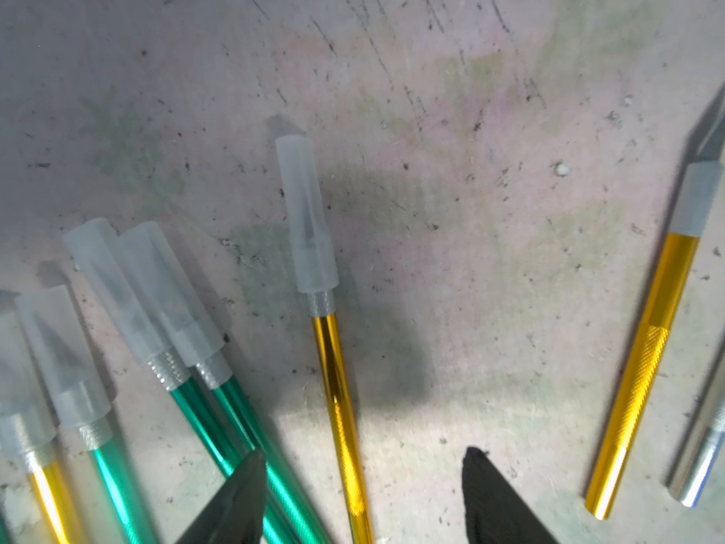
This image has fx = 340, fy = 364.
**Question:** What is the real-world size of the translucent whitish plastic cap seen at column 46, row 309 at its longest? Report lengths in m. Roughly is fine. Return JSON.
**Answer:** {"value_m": 0.04}

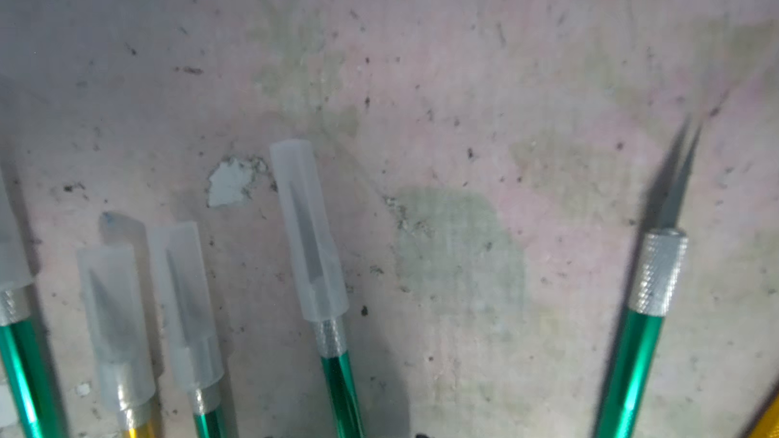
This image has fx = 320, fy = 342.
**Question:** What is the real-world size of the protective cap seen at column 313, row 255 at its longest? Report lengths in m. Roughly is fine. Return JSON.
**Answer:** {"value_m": 0.04}

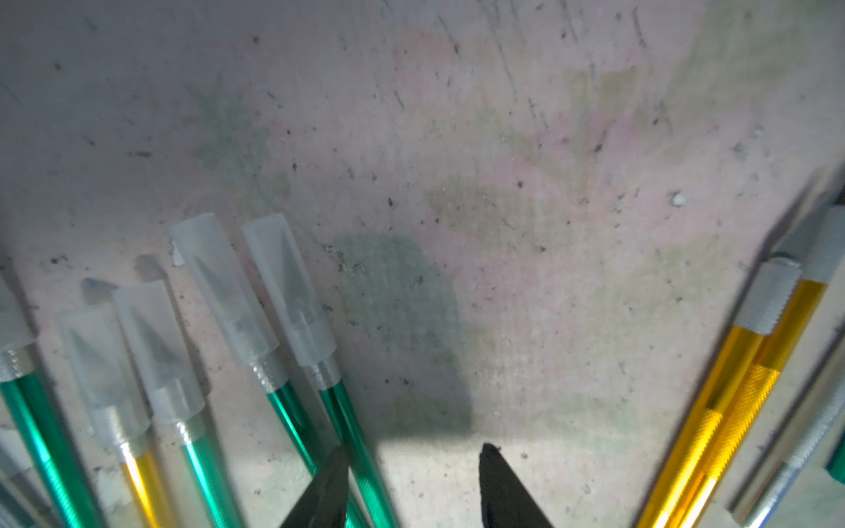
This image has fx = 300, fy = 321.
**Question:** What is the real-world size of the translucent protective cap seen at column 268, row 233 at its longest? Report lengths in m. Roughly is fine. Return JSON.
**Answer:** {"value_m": 0.04}

